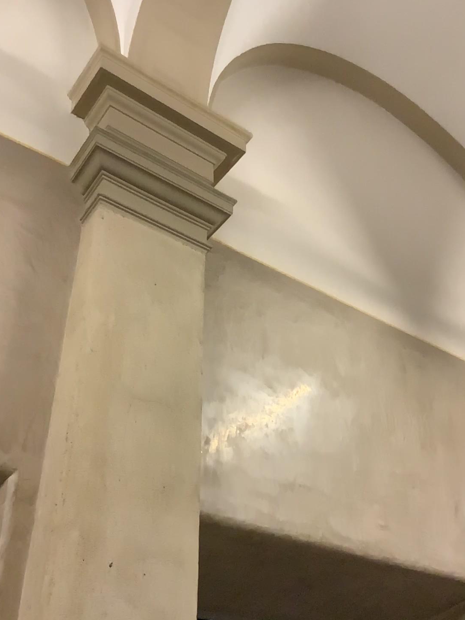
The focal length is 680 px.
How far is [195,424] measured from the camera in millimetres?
2630

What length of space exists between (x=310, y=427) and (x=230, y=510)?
0.71 meters

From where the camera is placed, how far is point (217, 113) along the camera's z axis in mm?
4298

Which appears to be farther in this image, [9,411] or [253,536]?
[253,536]

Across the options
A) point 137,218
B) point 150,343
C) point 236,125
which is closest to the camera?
point 150,343

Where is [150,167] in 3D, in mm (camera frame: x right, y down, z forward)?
(-369, -640, 3110)

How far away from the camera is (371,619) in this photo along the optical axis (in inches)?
138

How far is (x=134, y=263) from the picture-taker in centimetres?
283

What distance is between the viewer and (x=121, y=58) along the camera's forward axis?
3460 millimetres

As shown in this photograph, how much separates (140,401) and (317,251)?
1.92m

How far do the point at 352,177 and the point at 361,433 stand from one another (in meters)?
2.07

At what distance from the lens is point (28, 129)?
3.13 m

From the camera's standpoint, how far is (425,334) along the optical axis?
14.3 ft

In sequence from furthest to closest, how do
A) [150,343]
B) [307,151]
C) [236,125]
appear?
[307,151], [236,125], [150,343]

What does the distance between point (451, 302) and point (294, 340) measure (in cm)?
171

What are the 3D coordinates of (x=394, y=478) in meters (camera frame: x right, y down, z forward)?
(0.83, 0.86, 3.47)

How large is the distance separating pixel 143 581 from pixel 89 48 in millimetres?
2813

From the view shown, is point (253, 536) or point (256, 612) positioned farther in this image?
point (256, 612)

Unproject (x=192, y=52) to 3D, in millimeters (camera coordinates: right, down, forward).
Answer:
(-221, -1409, 3806)

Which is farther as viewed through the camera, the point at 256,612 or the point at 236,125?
the point at 236,125

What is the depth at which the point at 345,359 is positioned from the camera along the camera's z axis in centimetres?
372

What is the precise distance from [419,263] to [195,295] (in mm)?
2334

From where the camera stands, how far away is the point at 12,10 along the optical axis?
348 centimetres
